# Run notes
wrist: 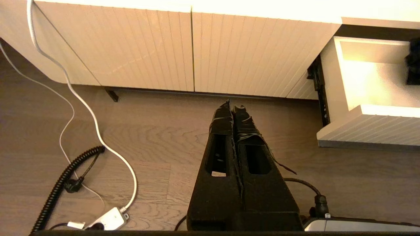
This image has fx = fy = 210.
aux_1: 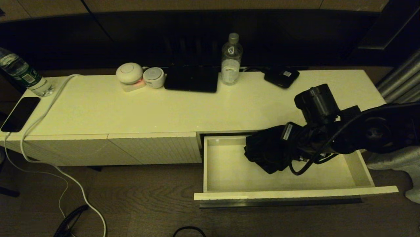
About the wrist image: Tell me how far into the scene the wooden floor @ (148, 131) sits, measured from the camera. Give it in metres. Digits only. 0.789
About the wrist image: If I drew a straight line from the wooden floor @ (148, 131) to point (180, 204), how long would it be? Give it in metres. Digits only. 0.284
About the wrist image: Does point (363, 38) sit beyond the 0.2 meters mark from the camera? yep
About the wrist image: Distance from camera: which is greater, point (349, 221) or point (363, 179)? point (363, 179)
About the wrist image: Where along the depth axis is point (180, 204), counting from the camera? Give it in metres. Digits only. 0.699
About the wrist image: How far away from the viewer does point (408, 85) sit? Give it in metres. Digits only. 0.521
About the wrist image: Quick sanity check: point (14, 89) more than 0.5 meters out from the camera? yep
